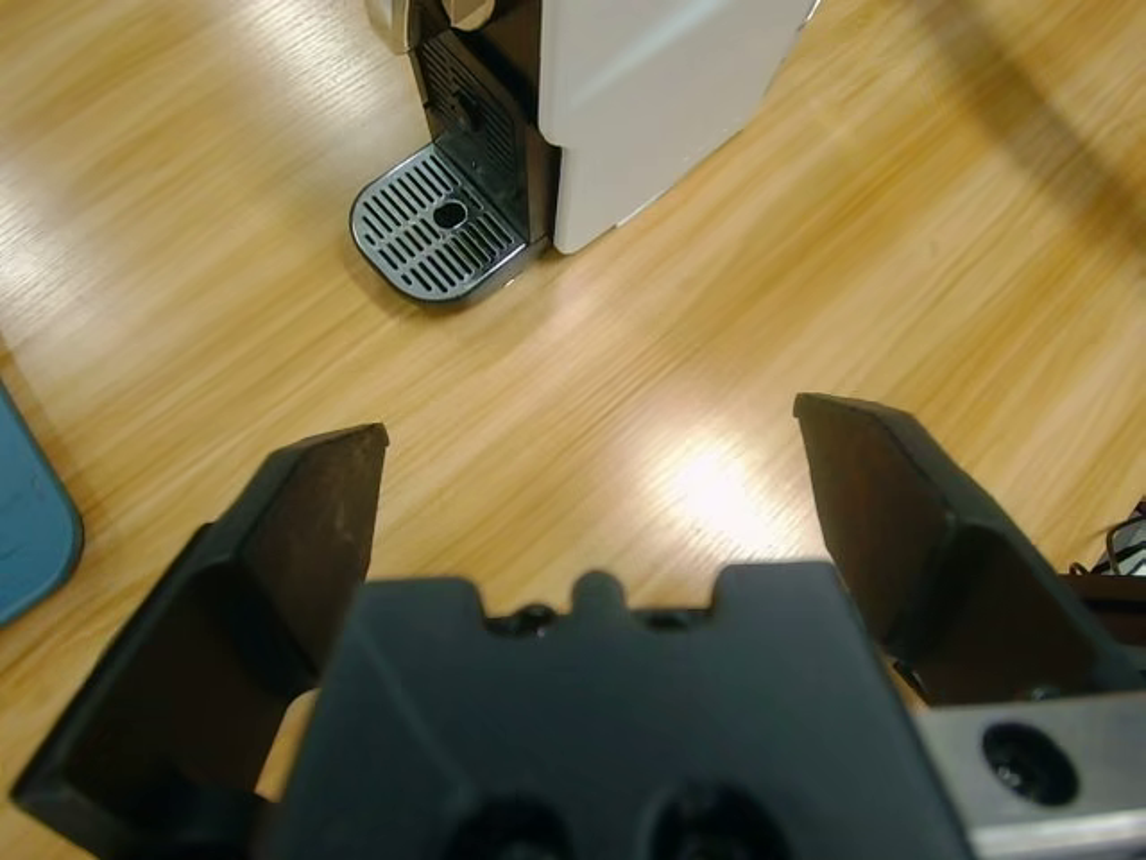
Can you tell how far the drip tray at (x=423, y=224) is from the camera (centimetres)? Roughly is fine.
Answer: 30 cm
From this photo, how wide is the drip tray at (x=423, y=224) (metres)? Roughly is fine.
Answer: 0.09 m
